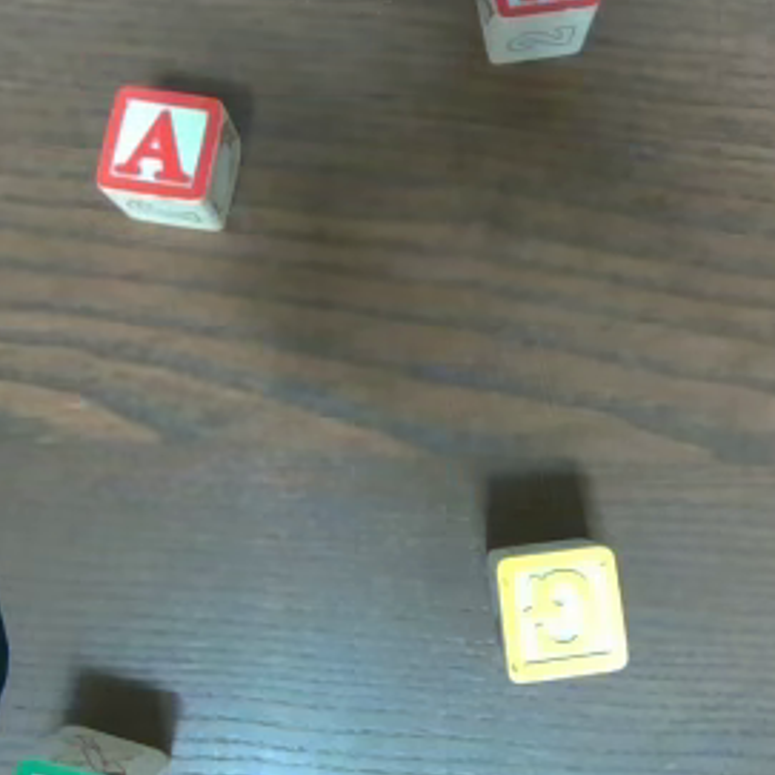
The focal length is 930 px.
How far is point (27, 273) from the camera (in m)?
0.271
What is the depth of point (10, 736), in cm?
24.6
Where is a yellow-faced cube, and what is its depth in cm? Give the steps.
Location: (556, 593)
Edge pixels: (549, 543), (568, 676)
Apparent span = √((568 − 549)² + (676 − 543)²) = 134 px
Real span ≈ 3.2 cm
Depth = focal length × real span ÷ apparent span = 930 × 3.2 ÷ 134 = 22.2 cm
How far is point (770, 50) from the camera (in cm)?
29.8
